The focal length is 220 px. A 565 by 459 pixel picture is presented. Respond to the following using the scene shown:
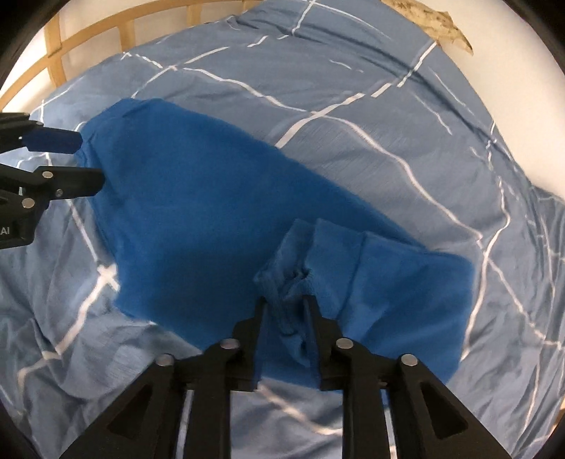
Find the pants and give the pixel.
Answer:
(198, 211)

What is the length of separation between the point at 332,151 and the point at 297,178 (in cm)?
7.0

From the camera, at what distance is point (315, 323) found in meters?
0.09

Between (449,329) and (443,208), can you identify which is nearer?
(449,329)

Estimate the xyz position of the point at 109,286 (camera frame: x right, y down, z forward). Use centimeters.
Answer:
(-14.2, 3.6, 13.1)

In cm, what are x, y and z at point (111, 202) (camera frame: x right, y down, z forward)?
(-15.1, -3.4, 14.1)

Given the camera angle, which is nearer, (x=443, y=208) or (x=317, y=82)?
(x=443, y=208)

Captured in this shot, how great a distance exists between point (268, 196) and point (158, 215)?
9.1 centimetres

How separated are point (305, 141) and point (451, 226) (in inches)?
8.03

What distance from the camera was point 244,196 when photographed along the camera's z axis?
17.0 cm

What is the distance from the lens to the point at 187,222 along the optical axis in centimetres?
15.4

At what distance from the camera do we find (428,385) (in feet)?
0.16

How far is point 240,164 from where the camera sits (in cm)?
17.6

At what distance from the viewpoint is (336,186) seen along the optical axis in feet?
0.62

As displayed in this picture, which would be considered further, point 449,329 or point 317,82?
point 317,82

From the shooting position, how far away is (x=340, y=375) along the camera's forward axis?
0.215 ft

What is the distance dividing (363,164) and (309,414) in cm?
24.1

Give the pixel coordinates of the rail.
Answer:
(105, 28)

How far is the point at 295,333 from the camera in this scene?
12.4cm
